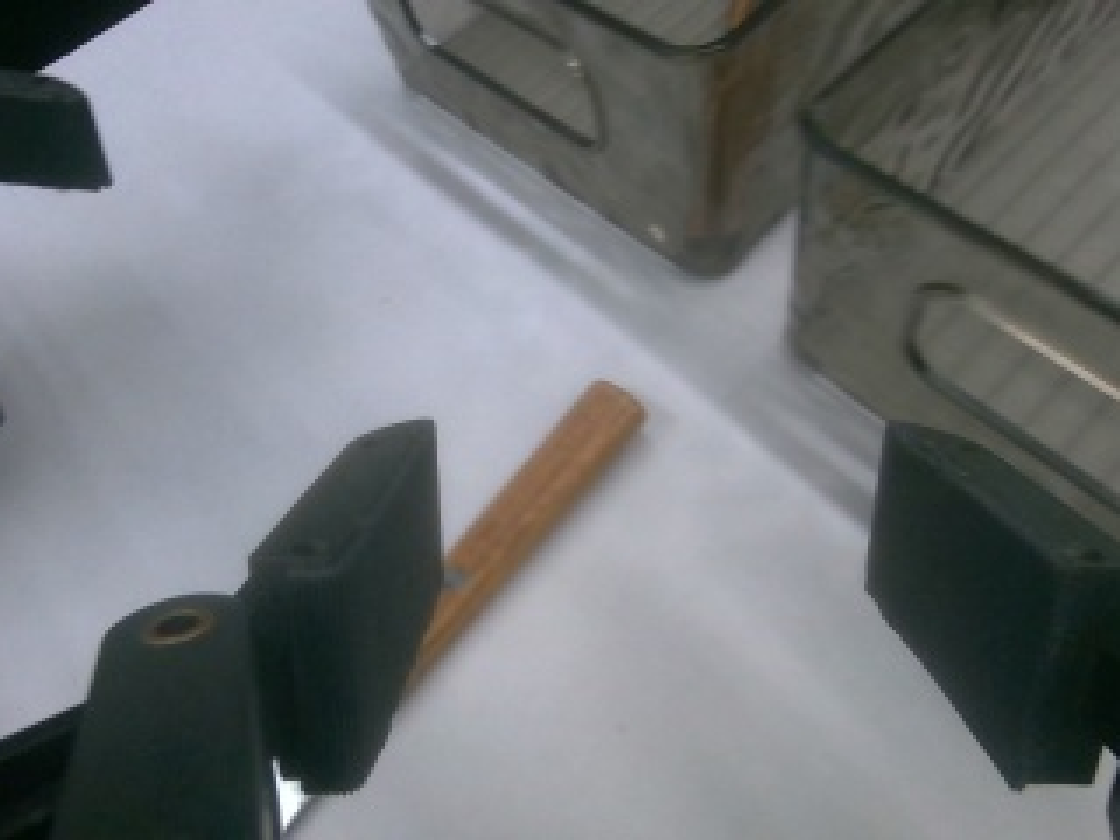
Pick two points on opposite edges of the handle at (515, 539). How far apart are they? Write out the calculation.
True size ≈ 1.5 cm
Endpoints: (485, 513), (533, 554)
Size in pixels = √((533 - 485)² + (554 - 513)²) = 63 px
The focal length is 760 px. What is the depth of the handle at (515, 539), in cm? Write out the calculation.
Depth = focal length · true size / size in pixels = 760 · 1.5 / 63 = 18.1 cm
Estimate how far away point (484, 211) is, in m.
0.24
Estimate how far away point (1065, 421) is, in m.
0.18
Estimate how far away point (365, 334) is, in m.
0.23
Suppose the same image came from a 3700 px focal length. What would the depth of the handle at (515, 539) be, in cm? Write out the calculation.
Depth = focal length · true size / size in pixels = 3700 · 1.5 / 63 = 88.1 cm
